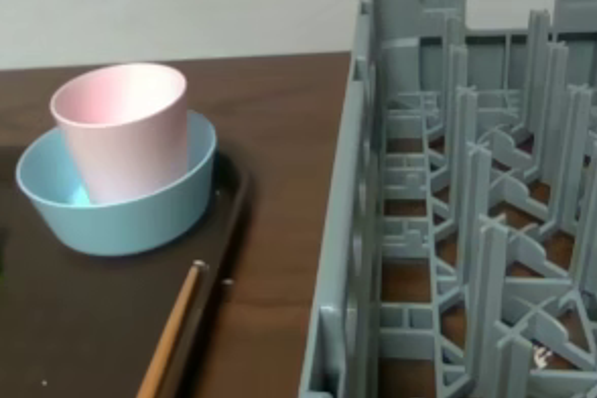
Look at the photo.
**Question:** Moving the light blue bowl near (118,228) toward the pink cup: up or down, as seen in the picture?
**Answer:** Up.

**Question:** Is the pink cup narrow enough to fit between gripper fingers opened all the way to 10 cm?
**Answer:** Yes.

